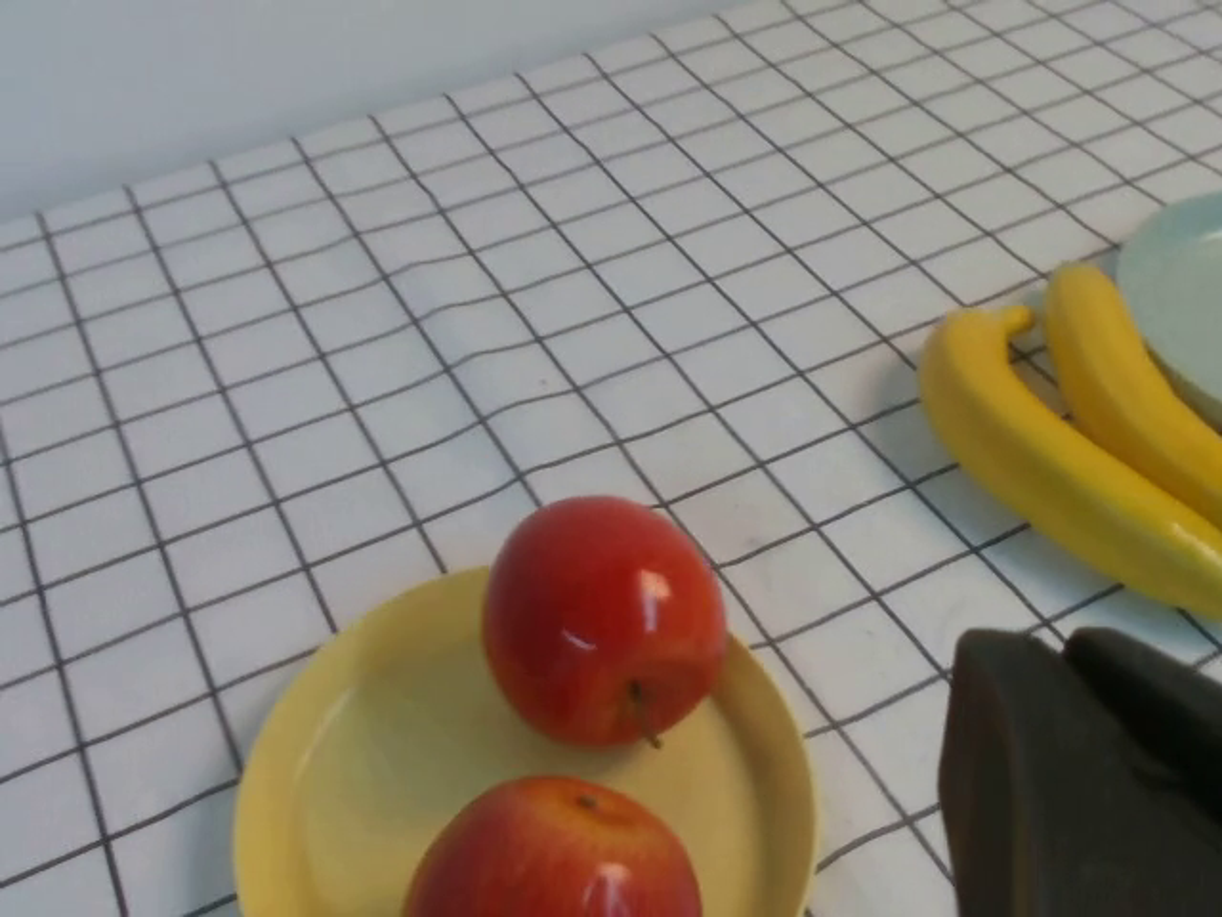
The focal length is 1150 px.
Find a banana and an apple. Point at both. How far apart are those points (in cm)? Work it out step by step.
Banana: pixel (1075, 491), depth ≈ 40.8 cm
Apple: pixel (604, 616), depth ≈ 33.6 cm
Gap across the image ≈ 17.0 cm
Depth gap = 40.8 - 33.6 = 7.2 cm
Straight-line distance = sqrt(gap across the image^2 + depth gap^2) = sqrt(17.0^2 + 7.2^2) = 18.5 cm
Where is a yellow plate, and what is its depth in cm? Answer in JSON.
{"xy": [396, 726], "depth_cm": 38.9}
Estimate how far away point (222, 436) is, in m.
0.487
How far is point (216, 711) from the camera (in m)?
0.400
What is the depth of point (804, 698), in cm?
39.0
